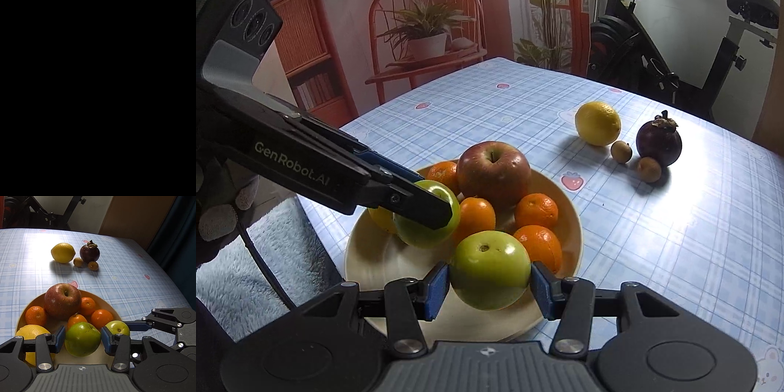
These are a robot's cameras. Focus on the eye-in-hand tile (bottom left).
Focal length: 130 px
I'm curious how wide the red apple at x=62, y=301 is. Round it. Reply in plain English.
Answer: Somewhere near 0.06 m.
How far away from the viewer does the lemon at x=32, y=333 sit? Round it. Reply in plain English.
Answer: Close to 0.15 m.
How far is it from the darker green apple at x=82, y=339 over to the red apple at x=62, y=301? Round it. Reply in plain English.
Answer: Around 0.08 m, point to point.
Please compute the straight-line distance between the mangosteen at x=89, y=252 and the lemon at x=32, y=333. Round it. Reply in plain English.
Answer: Estimated: 0.26 m.
